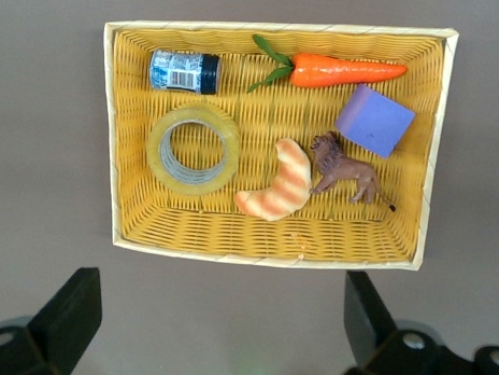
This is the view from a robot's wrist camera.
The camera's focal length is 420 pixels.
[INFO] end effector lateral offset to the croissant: Right by 4 centimeters.
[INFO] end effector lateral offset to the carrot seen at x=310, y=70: Right by 8 centimeters.
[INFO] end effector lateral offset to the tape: Left by 7 centimeters.
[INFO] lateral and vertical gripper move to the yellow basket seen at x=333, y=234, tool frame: Right by 12 centimeters; down by 12 centimeters.
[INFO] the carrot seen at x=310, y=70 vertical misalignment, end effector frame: Up by 9 centimeters.
